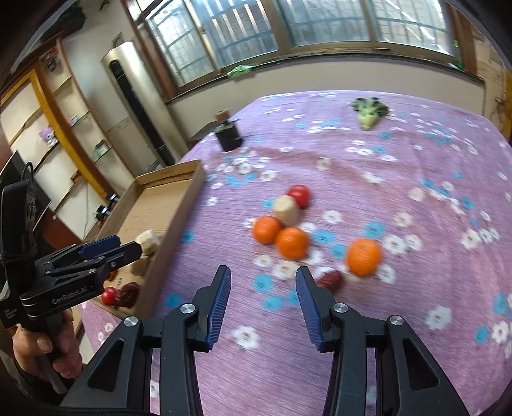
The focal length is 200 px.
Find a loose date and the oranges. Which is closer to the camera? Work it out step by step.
Loose date: pixel (331, 280), depth: about 16.1 cm
Oranges: pixel (292, 242), depth: about 19.0 cm
Compare the depths: 16.1 < 19.0
Closer: loose date
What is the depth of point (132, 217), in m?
0.36
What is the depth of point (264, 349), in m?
0.15
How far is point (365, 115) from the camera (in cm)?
32.9
